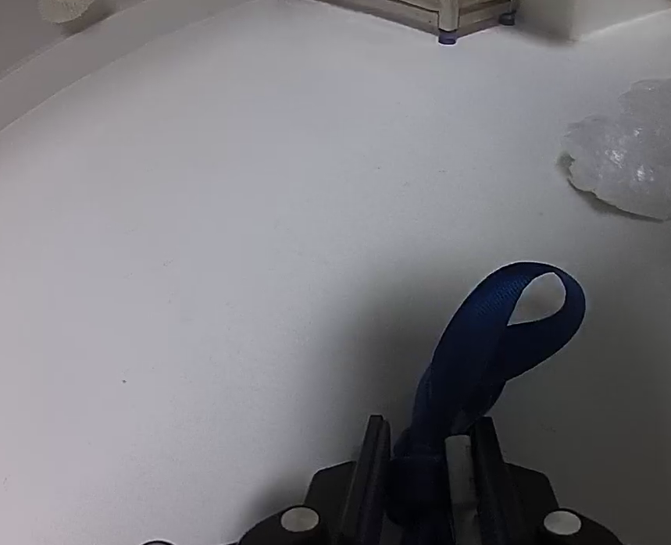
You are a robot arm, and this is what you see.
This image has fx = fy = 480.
Is the gap between the camera and the blue strap smaller than 200 millimetres? Return JSON.
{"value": true}
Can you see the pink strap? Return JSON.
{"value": false}
So how far away from us is the white counter located at [155, 254] in this picture? Answer in mm. Roughly is fine. Return JSON.
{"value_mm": 189}
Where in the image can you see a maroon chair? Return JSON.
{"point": null}
